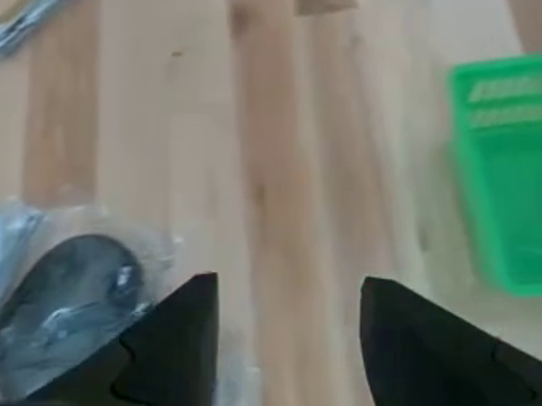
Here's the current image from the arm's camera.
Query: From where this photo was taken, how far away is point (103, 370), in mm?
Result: 64 mm.
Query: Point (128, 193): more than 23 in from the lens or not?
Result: No.
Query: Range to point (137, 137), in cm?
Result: 32.3 cm.
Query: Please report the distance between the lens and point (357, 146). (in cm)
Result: 31.6 cm.
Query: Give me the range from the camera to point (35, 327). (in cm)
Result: 27.2 cm.
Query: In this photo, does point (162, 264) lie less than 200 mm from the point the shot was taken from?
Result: No.
